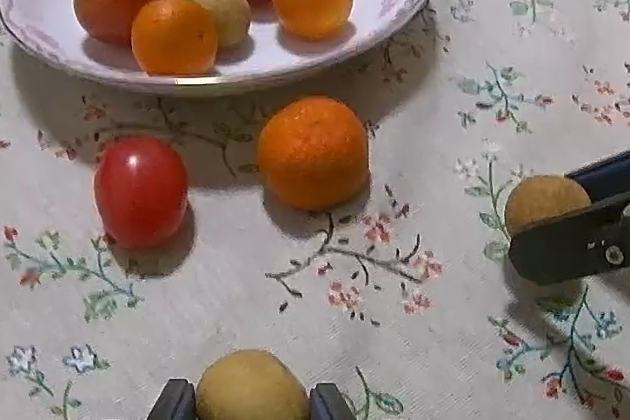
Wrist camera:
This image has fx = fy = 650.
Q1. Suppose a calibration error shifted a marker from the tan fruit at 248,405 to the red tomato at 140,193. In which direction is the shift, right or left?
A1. left

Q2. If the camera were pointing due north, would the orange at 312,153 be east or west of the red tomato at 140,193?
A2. east

